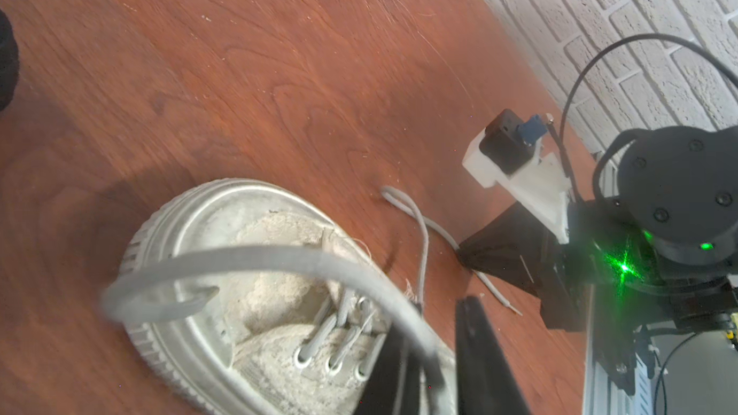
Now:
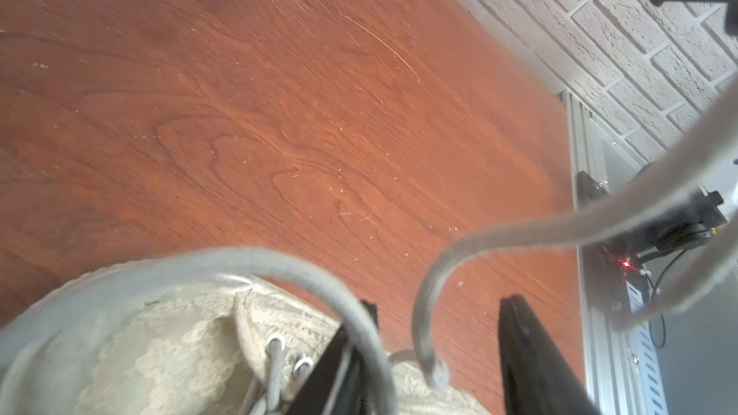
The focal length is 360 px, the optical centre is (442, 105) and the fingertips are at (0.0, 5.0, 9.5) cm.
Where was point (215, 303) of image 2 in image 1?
[310, 229]
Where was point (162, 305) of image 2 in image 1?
[278, 216]
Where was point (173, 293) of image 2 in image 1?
[286, 211]
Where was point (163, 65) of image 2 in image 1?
[284, 40]
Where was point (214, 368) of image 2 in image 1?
[296, 282]
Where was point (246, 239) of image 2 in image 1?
[322, 195]
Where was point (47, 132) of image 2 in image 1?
[203, 68]
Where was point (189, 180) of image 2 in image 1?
[289, 135]
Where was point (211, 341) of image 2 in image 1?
[303, 254]
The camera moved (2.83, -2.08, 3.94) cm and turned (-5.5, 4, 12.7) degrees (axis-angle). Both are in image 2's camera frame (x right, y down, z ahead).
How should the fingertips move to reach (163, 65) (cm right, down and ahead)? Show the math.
In image 1: (284, 40)
Lens distortion: small
Without the rotation = (284, 40) rotated by (5.5, -4, -12.7) degrees = (235, 42)
Parallax in x = 235 - 163 = 72 px
Pixels from centre = 235 - 442 = -207 px
Depth = (focal length × move right - pixels from centre × move ahead) / parallax = (360 × 2.83 - (-207) × 3.94) / 72 = (1018.8 - (-815.58)) / 72 = 1834.38 / 72 = 25.5 cm
Right of the camera ≈ -19.8 cm
Down from the camera ≈ -2.7 cm
From the fingertips = (right, down, depth) - fingertips = (-19.8, -2.7, 25.5) - (0.0, 5.0, 9.5) = (-19.8, -7.7, 16.0) cm
If I closed now, would that point be between the fingertips? no
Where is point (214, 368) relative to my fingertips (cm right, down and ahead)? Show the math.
In image 1: (296, 282)
Lens distortion: small
Without the rotation = (296, 282) rotated by (5.5, -4, -12.7) degrees = (312, 275)
Parallax in x = 312 - 214 = 98 px
Pixels from centre = 312 - 442 = -130 px
Depth = (focal length × move right - pixels from centre × move ahead) / parallax = (360 × 2.83 - (-130) × 3.94) / 98 = (1018.8 - (-512.2)) / 98 = 1531 / 98 = 15.6 cm
Right of the camera ≈ -9.9 cm
Down from the camera ≈ 10.7 cm
From the fingertips = (right, down, depth) - fingertips = (-9.9, 10.7, 15.6) - (0.0, 5.0, 9.5) = (-9.9, 5.7, 6.1) cm
If I closed now, would that point be between the fingertips? no
